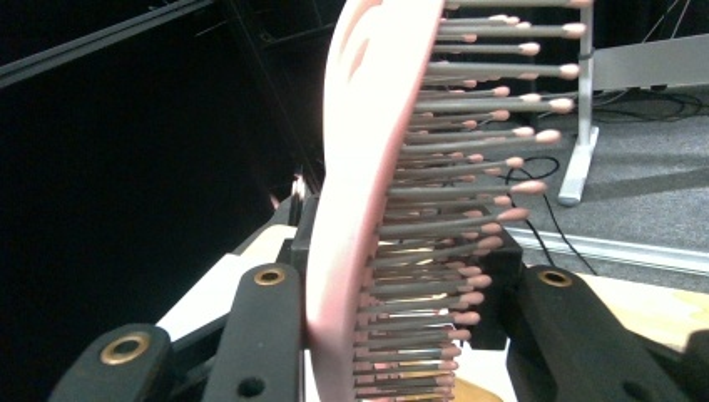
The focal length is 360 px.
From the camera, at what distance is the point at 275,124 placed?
4.643 feet

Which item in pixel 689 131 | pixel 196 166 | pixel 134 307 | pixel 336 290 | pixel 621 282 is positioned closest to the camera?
pixel 336 290

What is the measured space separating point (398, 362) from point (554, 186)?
1.489 m

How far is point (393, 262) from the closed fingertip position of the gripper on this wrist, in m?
0.042

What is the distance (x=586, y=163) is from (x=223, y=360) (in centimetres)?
159.0

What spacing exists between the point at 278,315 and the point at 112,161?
114.1 cm

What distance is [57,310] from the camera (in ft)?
3.012

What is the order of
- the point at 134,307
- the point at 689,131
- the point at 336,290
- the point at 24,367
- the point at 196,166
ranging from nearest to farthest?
the point at 336,290, the point at 24,367, the point at 134,307, the point at 196,166, the point at 689,131

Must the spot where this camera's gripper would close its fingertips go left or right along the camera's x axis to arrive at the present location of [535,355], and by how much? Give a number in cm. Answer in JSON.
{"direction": "right", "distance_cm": 2.6}

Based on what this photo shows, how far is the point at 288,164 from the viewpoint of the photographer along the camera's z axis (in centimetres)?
154.2

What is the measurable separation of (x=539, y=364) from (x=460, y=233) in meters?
0.028

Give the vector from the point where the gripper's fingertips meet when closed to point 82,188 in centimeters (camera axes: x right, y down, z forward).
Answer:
(-71.5, -3.8, 82.9)

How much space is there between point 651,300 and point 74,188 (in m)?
1.161

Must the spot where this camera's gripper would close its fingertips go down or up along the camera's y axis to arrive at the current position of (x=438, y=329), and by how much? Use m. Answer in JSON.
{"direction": "down", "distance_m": 0.021}

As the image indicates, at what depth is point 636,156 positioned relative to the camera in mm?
1339

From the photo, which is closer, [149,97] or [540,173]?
[149,97]

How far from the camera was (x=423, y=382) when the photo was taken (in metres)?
0.080

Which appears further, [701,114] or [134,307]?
[701,114]

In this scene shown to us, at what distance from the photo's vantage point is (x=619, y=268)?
3.318ft

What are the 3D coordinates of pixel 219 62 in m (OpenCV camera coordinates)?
(-0.452, -0.464, 1.224)

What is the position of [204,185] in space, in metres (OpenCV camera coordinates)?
(-0.502, -0.052, 1.225)

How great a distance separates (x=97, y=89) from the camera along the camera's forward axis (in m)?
0.949

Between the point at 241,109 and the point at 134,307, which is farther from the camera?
the point at 241,109

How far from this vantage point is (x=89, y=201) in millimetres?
955

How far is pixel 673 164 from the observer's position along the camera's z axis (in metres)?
1.250

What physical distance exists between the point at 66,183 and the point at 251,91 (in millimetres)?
660

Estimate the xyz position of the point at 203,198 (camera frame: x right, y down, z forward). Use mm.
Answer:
(-508, -7, 1226)
